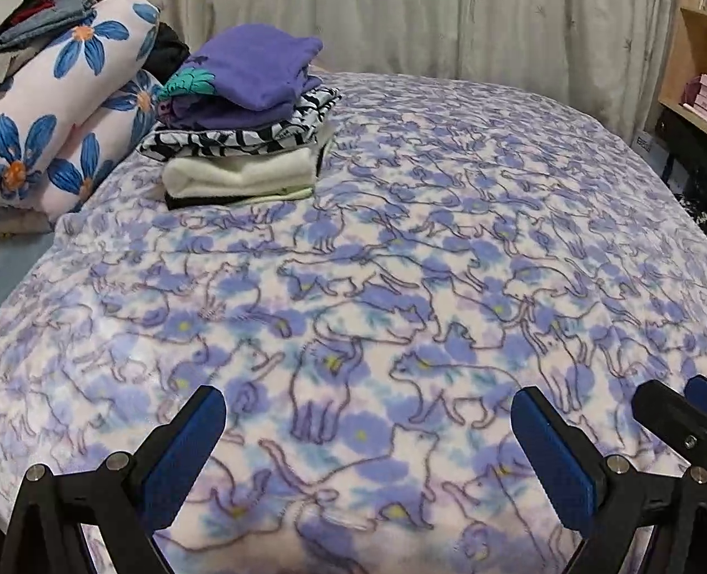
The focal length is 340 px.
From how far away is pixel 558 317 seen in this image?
0.359 meters

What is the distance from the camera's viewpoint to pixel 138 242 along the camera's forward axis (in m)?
0.434

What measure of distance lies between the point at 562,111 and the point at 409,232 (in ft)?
3.225

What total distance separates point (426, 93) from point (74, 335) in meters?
1.045

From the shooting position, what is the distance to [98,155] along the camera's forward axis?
56.0cm

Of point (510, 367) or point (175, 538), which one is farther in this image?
point (510, 367)

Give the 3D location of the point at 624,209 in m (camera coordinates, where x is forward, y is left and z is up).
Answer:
(0.542, -0.570, 0.169)

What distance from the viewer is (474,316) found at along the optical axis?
0.358 meters

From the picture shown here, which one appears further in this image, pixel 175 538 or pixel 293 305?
pixel 293 305

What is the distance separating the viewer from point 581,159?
672mm

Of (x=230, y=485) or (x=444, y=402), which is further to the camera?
(x=444, y=402)

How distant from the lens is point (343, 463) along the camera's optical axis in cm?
24.2

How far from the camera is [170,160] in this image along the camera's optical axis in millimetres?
458

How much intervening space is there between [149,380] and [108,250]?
0.267 m

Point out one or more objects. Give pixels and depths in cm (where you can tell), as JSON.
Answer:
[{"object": "cat-print fleece blanket", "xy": [422, 261], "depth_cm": 41.9}, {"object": "rolled flower-print quilt", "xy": [50, 128]}]

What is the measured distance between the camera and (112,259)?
0.408m

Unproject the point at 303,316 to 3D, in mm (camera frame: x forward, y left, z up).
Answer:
(353, 52, -30)

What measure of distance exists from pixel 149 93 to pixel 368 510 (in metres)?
1.029
